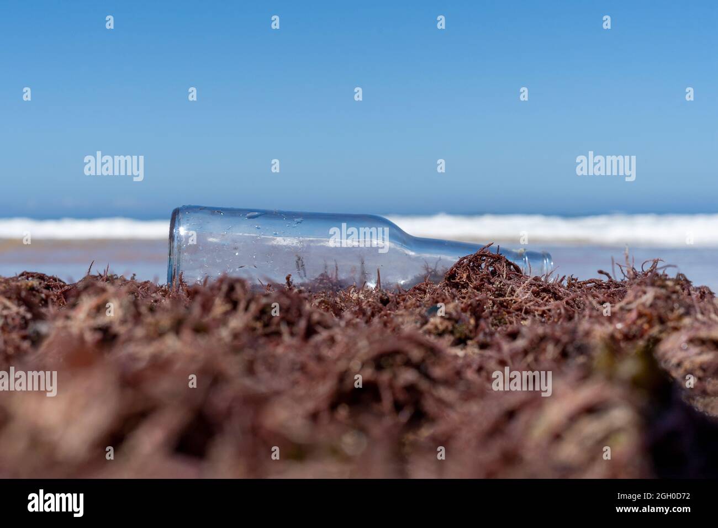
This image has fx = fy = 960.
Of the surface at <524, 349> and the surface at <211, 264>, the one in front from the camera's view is the surface at <524, 349>.
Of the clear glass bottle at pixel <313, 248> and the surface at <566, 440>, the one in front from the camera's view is the surface at <566, 440>.
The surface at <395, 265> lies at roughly 0.743 metres from the camera.
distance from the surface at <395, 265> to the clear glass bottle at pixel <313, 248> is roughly 0.064 metres
